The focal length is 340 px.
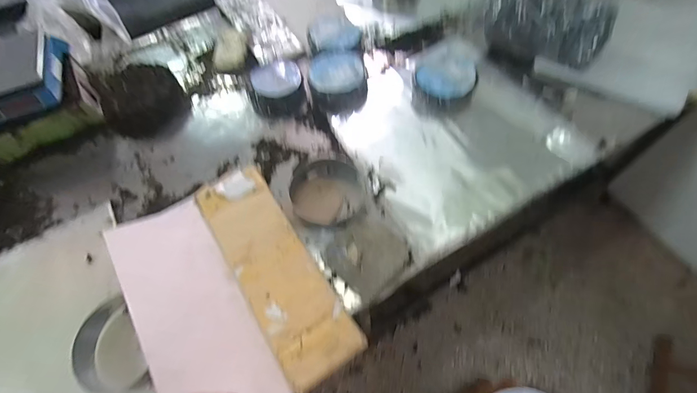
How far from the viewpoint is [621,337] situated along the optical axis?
128.9cm

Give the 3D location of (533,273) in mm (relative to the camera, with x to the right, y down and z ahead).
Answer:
(769, 317, 1422)

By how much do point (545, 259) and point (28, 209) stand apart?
1753 millimetres

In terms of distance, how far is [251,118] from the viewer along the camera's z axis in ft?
3.259

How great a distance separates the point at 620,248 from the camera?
4.635ft

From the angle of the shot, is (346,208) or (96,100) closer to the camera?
(346,208)

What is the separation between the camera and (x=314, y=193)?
0.850m

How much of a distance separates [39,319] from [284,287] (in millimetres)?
537

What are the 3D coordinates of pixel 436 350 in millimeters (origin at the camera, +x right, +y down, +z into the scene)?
(329, 577, 1285)

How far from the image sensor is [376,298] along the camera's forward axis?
71.6cm

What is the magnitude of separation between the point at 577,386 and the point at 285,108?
4.517ft

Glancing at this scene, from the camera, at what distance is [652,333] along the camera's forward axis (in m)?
1.279

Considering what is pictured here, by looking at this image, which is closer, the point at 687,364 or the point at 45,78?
the point at 45,78

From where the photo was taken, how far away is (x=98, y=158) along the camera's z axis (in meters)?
1.003

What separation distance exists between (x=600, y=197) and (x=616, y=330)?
53.0cm

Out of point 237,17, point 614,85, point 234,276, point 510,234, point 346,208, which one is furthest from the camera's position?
point 510,234

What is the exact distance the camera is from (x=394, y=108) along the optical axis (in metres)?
0.985

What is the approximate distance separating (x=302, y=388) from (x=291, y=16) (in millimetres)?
1128

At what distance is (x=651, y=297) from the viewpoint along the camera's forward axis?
52.47 inches

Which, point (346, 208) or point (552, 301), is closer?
point (346, 208)

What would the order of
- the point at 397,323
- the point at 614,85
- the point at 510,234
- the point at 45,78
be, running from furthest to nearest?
the point at 510,234 → the point at 397,323 → the point at 614,85 → the point at 45,78

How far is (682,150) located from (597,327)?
27.72 inches

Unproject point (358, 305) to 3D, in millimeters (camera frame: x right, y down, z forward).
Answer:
(21, 227, 716)
